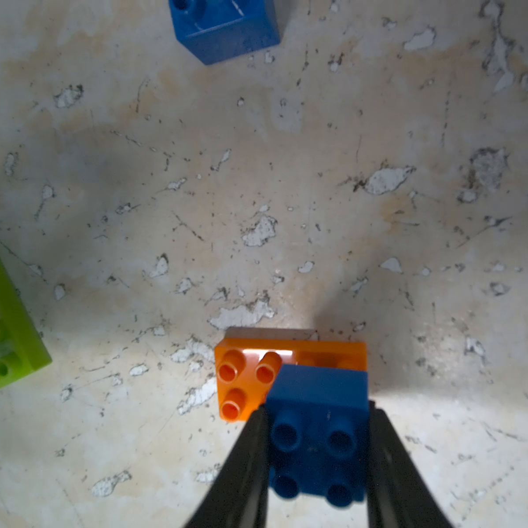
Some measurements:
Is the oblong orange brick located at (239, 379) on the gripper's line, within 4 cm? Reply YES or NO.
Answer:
YES.
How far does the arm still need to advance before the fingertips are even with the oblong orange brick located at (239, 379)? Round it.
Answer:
Around 2 cm.
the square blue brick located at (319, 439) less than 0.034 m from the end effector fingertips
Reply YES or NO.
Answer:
YES.
